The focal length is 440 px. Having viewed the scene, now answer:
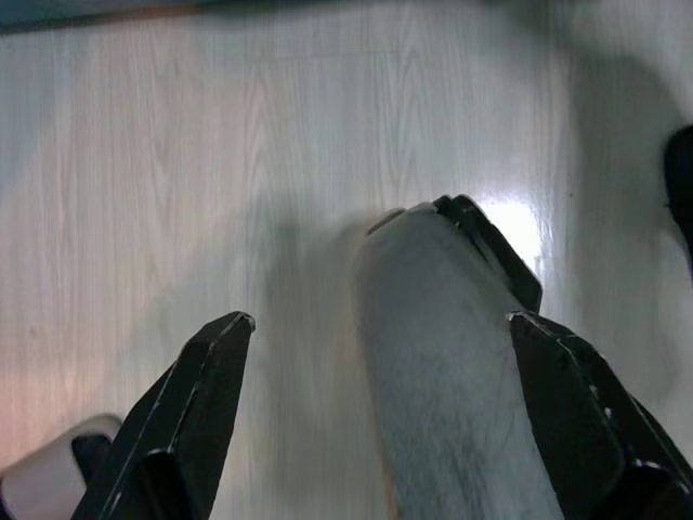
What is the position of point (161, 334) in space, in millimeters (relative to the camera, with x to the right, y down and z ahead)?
(-235, 95, 543)

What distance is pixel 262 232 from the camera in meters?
0.527

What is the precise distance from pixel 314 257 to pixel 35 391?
0.413 m

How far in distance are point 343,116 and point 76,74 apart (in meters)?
0.357

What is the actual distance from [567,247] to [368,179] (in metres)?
0.233

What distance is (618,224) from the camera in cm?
47.6

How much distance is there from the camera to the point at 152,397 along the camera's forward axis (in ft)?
0.243

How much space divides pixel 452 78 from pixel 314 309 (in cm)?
30.8

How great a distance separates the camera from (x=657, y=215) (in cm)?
46.7

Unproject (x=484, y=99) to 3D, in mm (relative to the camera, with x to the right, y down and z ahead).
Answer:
(150, -178, 493)

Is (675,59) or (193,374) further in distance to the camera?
(675,59)

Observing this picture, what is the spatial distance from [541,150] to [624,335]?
0.221 m

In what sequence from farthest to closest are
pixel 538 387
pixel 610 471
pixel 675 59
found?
pixel 675 59, pixel 538 387, pixel 610 471

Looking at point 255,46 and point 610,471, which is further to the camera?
point 255,46

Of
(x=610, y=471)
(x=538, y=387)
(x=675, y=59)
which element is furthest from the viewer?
(x=675, y=59)

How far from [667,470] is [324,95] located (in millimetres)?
511

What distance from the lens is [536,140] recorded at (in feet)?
1.593

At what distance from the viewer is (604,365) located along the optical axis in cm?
8.0

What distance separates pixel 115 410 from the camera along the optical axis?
55.3cm

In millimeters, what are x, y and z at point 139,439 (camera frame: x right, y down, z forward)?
(-32, 28, 66)

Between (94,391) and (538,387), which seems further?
(94,391)

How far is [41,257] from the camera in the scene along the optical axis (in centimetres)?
57.0

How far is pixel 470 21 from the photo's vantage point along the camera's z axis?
49.4 cm
